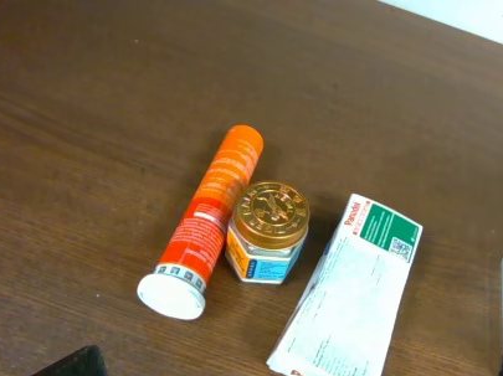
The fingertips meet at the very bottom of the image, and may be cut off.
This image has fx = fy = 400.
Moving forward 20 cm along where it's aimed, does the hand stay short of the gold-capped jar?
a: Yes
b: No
b
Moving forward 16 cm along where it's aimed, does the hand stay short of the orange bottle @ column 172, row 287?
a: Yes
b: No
b
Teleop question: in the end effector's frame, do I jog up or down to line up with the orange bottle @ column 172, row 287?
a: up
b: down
b
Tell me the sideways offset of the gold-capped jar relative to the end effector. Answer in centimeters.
Left: 1.9 cm
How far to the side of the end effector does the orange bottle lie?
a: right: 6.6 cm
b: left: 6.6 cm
b
